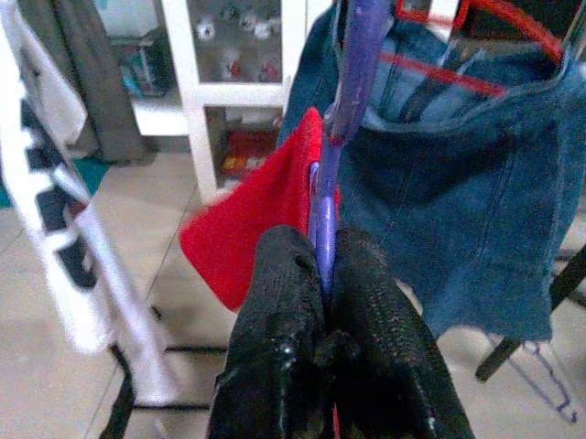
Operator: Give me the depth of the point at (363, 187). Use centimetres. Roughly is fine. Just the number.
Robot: 48
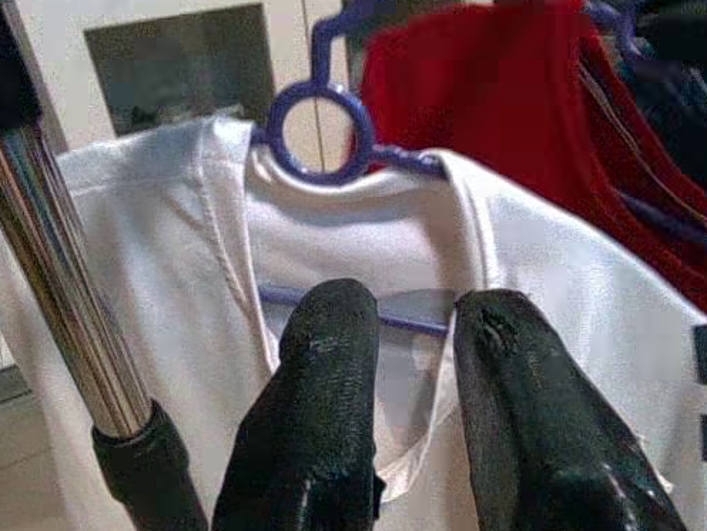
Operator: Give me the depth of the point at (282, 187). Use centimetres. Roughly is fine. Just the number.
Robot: 23
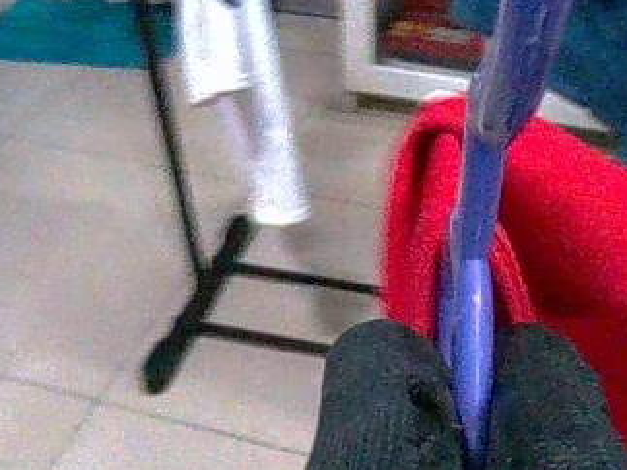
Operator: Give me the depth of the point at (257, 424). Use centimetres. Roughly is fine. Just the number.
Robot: 96
